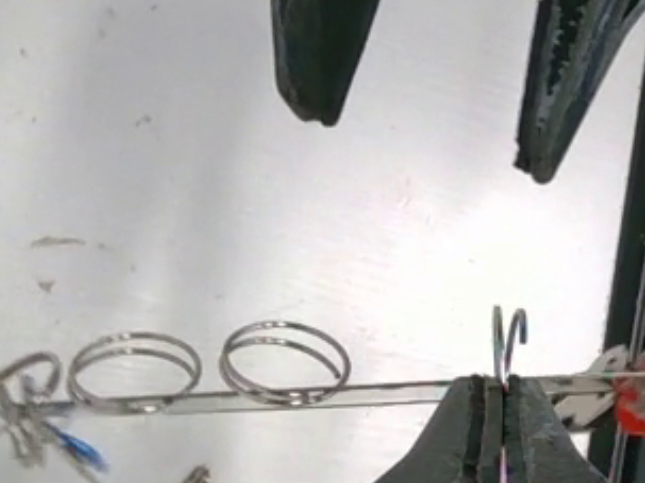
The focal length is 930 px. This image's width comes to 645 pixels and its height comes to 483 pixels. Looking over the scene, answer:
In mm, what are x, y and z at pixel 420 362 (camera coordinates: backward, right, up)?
(-390, 42, -51)

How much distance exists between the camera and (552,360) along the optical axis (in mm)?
405

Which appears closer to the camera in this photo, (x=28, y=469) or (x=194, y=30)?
(x=28, y=469)

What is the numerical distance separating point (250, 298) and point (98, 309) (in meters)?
0.06

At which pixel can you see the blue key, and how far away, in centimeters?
(81, 452), 35.4 centimeters

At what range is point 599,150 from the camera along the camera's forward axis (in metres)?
0.43

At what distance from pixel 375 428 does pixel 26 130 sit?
0.17m

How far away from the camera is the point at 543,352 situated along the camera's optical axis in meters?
0.40

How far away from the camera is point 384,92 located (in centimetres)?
40.3

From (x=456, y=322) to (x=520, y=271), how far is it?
3.9 centimetres

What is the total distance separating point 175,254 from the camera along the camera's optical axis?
373 mm

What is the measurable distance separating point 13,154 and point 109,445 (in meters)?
0.11

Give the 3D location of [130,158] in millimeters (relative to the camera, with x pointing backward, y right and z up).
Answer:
(-374, -70, 31)

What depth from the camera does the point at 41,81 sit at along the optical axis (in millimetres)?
370

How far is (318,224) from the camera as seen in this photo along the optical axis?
38.8 centimetres

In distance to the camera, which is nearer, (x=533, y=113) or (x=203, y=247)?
(x=533, y=113)

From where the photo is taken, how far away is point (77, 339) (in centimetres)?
36.0

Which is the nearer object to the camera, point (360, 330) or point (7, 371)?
point (7, 371)
